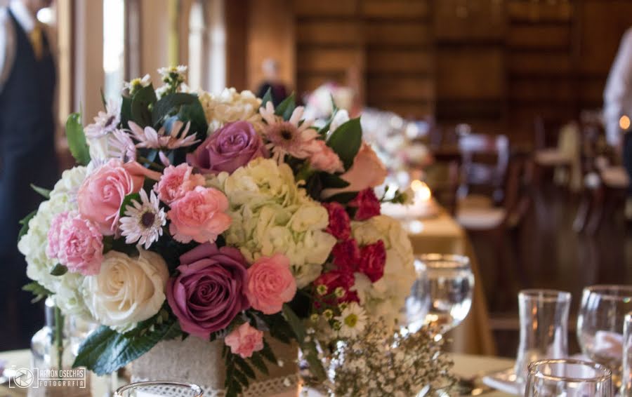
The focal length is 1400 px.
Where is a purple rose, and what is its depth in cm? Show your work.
Location: (208, 289)
Edge pixels: (191, 334), (224, 247)
Size in pixels = sqrt((224 - 191)^2 + (334 - 247)^2) = 93 px
Physical size ≈ 8.9 cm
Distance = focal length * physical size / size in pixels = 1400 * 8.9 / 93 = 134.0 cm
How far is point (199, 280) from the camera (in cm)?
133.3
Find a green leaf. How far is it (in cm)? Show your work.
Location: (119, 347)
Edge pixels: (72, 364), (180, 330)
Size in pixels = sqrt((180 - 72)^2 + (364 - 330)^2) = 113 px
Physical size ≈ 11.1 cm
Distance = focal length * physical size / size in pixels = 1400 * 11.1 / 113 = 137.5 cm
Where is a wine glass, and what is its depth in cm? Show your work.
Location: (439, 292)
Edge pixels: (416, 331), (456, 255)
Size in pixels = sqrt((456 - 416)^2 + (331 - 255)^2) = 86 px
Physical size ≈ 10.5 cm
Distance = focal length * physical size / size in pixels = 1400 * 10.5 / 86 = 170.9 cm
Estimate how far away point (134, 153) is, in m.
1.383
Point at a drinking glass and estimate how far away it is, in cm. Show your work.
Location: (541, 327)
Edge pixels: (522, 386), (551, 290)
Size in pixels = sqrt((551 - 522)^2 + (386 - 290)^2) = 100 px
Physical size ≈ 11.7 cm
Distance = focal length * physical size / size in pixels = 1400 * 11.7 / 100 = 163.8 cm
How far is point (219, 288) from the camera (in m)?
1.339
